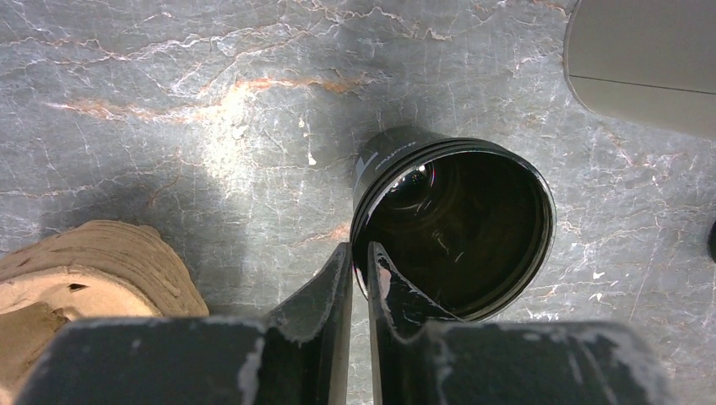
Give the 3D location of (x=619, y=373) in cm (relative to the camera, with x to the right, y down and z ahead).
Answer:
(2.1, 1.4, 3.0)

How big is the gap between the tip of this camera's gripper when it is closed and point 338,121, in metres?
0.107

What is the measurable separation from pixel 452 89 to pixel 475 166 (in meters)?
0.074

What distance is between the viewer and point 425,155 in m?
0.138

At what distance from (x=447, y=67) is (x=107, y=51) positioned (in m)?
0.193

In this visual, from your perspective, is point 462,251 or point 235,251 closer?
point 462,251

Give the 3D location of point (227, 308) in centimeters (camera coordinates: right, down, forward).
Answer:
(-10.1, 7.8, 27.0)

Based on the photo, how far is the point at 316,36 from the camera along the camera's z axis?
20.8cm

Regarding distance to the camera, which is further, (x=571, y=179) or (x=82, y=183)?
(x=571, y=179)

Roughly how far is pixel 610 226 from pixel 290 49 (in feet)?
0.927

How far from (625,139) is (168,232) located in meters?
0.331

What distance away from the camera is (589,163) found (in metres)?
0.270

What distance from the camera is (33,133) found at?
205 mm

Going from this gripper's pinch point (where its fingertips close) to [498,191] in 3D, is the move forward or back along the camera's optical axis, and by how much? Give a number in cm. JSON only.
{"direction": "forward", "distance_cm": 2.3}

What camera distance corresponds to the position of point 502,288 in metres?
0.168

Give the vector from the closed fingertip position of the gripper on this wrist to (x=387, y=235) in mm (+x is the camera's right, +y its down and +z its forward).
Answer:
(15, -1, 55)

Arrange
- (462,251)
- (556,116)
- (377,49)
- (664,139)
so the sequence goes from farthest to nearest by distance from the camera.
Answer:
(664,139), (556,116), (377,49), (462,251)

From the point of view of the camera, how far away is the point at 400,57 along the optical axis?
0.722 feet

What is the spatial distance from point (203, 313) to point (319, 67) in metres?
0.160

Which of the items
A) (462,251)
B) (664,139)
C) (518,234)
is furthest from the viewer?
(664,139)

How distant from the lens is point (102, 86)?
0.659ft

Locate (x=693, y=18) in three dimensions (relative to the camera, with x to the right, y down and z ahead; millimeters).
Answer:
(143, -81, 158)

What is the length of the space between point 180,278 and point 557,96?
0.262 metres

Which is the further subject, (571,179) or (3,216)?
(571,179)

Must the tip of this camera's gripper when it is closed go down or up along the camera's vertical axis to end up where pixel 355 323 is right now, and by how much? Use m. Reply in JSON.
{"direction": "down", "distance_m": 0.078}

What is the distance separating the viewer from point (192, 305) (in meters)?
0.203

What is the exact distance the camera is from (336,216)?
25.4 cm
